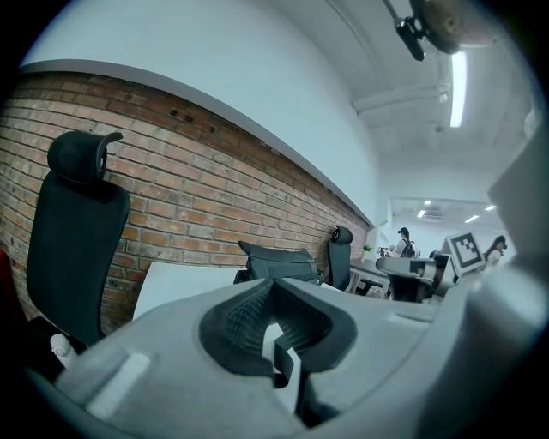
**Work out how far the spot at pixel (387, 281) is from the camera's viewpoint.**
96.5 cm.

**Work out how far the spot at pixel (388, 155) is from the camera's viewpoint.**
227.1 cm.

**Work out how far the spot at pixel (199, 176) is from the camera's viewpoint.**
49.6 cm.

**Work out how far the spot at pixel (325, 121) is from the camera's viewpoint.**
81.0 cm.

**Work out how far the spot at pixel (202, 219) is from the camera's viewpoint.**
52.1 cm.

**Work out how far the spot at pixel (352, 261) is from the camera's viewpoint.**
150.0 cm.

